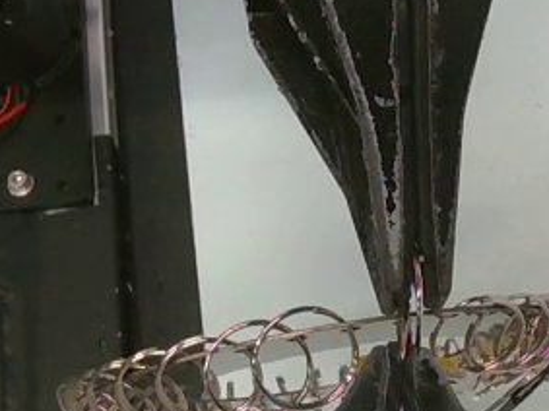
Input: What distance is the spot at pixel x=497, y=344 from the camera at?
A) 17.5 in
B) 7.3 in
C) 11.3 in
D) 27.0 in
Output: B)
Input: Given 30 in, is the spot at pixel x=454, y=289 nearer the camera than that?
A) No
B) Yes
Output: B)
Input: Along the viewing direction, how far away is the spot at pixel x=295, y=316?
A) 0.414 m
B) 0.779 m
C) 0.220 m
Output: A)
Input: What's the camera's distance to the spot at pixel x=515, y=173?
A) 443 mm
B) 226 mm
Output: A)
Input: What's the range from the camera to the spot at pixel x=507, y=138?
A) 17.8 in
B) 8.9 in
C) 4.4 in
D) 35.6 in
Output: A)
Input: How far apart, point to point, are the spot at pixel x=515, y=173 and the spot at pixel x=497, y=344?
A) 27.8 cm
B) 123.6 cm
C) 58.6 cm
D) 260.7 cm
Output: A)
